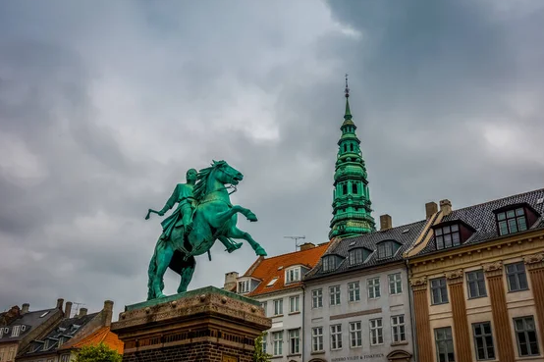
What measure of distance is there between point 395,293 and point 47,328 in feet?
146

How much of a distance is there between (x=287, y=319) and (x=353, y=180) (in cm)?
3654

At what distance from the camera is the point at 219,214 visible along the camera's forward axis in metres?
12.4

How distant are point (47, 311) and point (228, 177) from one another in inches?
2421

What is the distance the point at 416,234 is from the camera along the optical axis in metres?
39.4

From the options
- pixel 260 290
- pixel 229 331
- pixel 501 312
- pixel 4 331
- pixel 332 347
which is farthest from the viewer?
pixel 4 331

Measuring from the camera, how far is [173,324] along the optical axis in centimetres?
1139

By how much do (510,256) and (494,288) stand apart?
2.07 metres

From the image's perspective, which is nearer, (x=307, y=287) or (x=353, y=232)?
(x=307, y=287)

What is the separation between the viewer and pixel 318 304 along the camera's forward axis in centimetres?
4003

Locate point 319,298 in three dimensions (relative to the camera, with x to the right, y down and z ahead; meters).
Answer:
(3.45, 8.55, 40.19)

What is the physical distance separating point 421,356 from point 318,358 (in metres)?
7.59

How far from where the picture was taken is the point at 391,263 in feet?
121

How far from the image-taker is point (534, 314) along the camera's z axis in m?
30.1

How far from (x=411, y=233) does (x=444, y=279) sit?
20.7 feet

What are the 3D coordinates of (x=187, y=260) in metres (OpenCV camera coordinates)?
(-2.01, 1.89, 13.15)

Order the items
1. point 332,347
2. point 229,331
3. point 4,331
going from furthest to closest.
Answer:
point 4,331, point 332,347, point 229,331

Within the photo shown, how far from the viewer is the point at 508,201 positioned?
3742cm

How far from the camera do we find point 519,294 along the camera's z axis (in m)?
31.0

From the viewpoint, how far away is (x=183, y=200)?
43.1 feet

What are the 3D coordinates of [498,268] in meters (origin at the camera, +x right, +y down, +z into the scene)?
(13.07, 5.05, 32.06)

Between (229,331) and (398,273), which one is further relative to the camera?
(398,273)

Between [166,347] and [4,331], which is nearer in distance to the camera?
[166,347]
